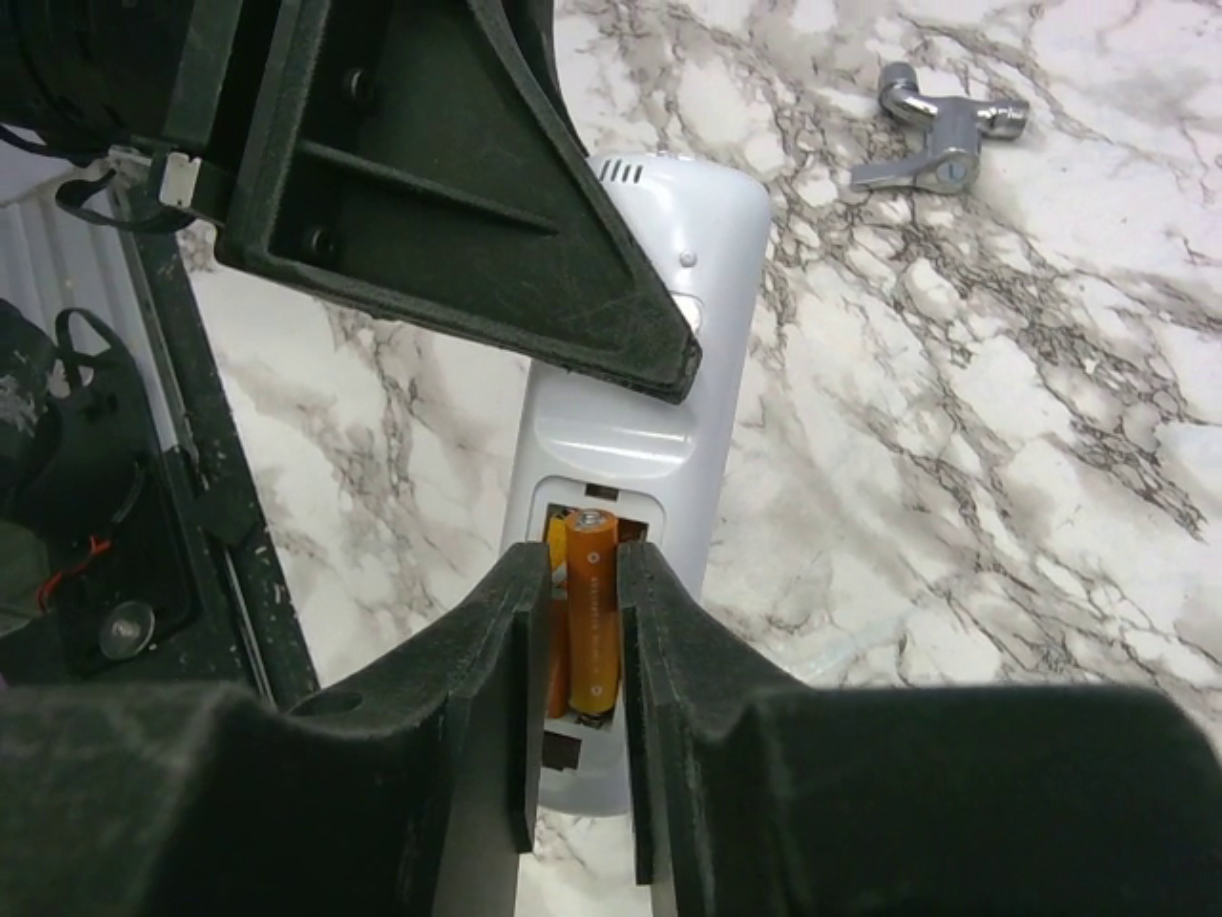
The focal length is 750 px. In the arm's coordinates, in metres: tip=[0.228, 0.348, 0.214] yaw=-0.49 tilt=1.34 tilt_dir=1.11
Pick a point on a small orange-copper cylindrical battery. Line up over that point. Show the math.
Small orange-copper cylindrical battery: pixel (592, 526)
Going straight down, the gripper lands at: (585, 561)
Offset right in the picture: about 0.001 m
Offset up in the picture: about 0.006 m
Picture right, in the arm's axes = (cos(yaw), sin(yaw)) = (cos(-0.49), sin(-0.49)) = (0.882, -0.471)
Picture up, in the arm's axes = (-sin(yaw), cos(yaw)) = (0.471, 0.882)
Move = offset right * picture right + offset up * picture up = 0.001 * (0.882, -0.471) + 0.006 * (0.471, 0.882) = (0.004, 0.005) m
Goal = tip + move = (0.228, 0.348) + (0.004, 0.005) = (0.232, 0.353) m
Length of the move = sqrt(0.004^2 + 0.005^2) = 0.006 m
Lined up already (within 0.02 m)? 0.006 < 0.02, so yes
